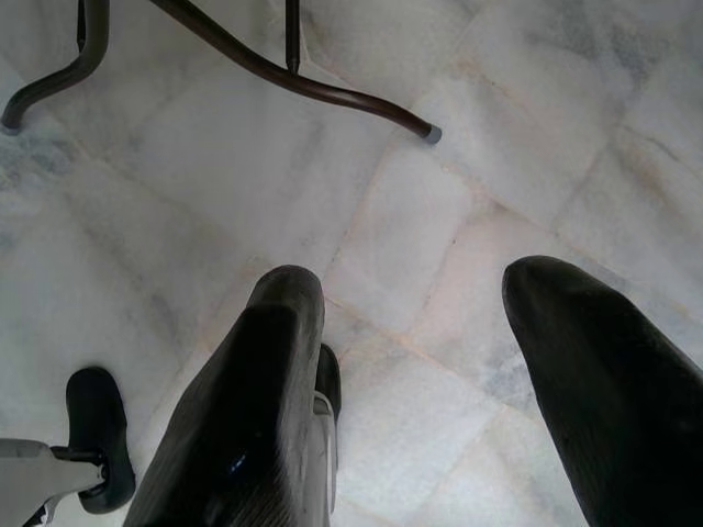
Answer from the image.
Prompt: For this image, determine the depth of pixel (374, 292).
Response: About 65.1cm.

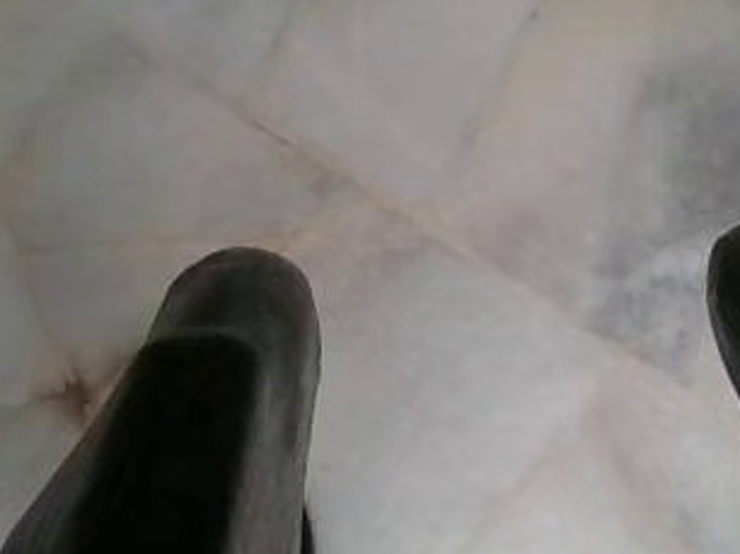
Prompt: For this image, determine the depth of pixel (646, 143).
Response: About 67.2cm.

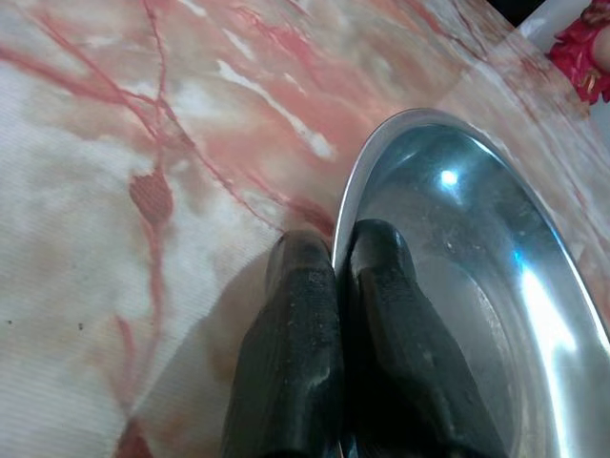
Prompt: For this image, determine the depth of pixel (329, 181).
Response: About 19.3cm.

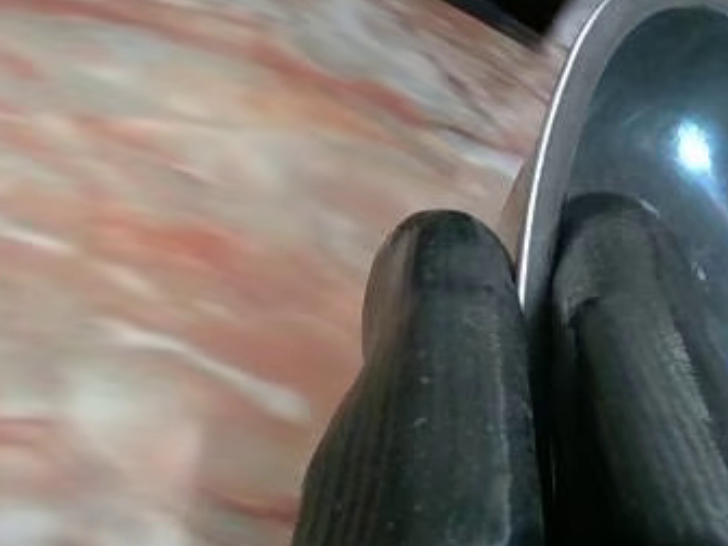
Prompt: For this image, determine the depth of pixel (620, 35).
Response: About 13.0cm.

